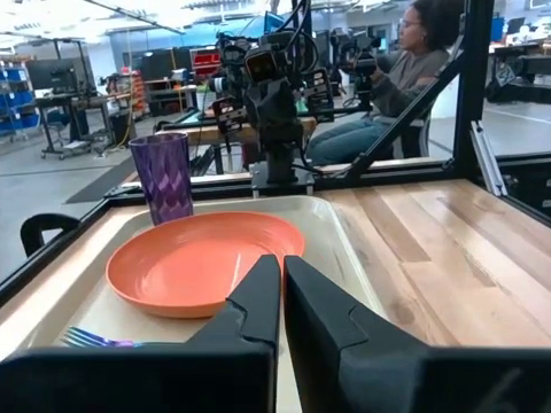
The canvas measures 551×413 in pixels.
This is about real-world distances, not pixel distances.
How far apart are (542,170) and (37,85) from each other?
5.716 m

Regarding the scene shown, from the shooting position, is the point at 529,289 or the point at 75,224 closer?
the point at 529,289

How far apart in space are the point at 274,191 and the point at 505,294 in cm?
42.6

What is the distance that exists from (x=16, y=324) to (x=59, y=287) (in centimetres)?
7.4

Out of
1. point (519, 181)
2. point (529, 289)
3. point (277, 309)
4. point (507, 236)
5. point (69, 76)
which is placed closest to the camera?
point (277, 309)

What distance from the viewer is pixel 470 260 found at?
0.457 m

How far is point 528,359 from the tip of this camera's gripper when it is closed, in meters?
0.076

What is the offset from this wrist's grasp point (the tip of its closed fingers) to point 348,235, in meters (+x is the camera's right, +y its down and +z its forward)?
(0.101, 0.023, 0.437)

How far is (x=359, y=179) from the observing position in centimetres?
73.6

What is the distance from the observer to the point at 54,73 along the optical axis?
186.36 inches

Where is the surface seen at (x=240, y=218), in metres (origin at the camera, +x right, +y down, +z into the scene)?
(-0.054, 0.019, 0.566)

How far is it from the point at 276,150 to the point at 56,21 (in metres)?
5.506

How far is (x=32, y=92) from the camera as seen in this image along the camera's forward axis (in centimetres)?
488.7

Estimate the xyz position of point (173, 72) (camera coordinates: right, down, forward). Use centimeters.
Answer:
(-138.8, -182.1, 499.5)

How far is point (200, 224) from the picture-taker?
22.16 inches

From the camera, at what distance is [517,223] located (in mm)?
541

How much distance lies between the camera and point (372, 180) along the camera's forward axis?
736 millimetres

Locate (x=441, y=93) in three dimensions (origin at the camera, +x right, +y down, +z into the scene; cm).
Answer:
(30.4, -20.8, 70.0)

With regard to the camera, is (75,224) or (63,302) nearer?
(63,302)

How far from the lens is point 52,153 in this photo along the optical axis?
5.055 m

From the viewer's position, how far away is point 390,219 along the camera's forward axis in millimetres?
587

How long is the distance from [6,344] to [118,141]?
521.3cm

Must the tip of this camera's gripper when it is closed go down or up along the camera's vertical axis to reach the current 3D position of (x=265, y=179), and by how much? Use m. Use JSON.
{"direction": "up", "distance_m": 0.075}

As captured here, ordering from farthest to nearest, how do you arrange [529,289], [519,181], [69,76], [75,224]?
[69,76] → [519,181] → [75,224] → [529,289]

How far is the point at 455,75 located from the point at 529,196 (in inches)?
11.01

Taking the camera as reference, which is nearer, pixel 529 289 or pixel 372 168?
pixel 529 289

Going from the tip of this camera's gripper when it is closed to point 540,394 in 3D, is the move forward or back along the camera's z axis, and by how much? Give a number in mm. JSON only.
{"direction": "back", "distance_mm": 71}
